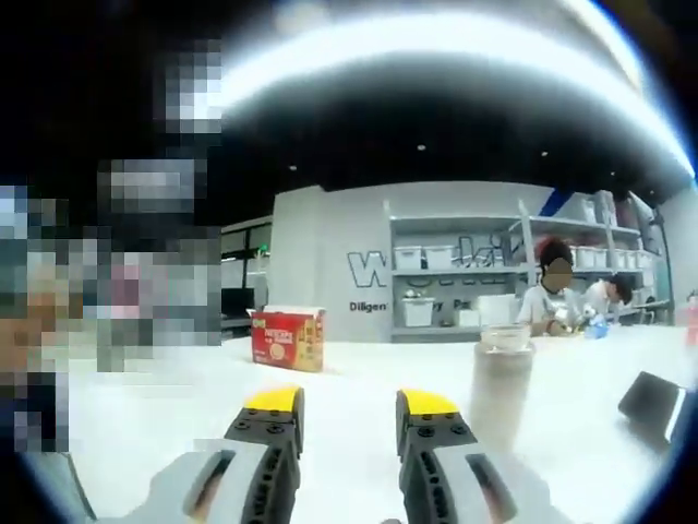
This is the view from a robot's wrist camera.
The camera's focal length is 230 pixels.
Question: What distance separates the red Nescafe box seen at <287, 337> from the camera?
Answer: I'd estimate 64 cm.

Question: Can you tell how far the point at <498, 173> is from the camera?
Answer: Approximately 227 cm.

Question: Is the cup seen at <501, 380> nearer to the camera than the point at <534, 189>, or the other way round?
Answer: The cup seen at <501, 380> is closer to the camera.

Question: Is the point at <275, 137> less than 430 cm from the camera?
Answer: yes

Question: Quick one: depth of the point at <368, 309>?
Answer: 280 cm, roughly.

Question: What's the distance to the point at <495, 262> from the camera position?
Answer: 240 cm.

